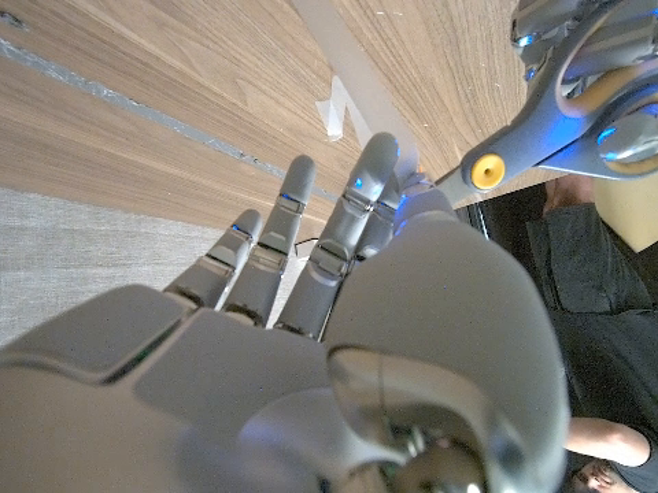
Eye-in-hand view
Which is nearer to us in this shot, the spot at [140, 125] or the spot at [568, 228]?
the spot at [140, 125]
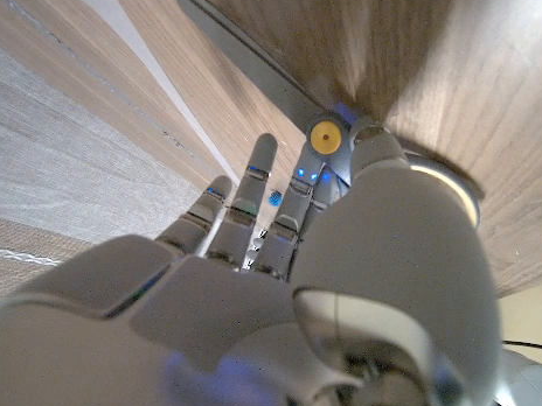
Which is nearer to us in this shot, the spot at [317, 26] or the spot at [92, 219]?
the spot at [317, 26]
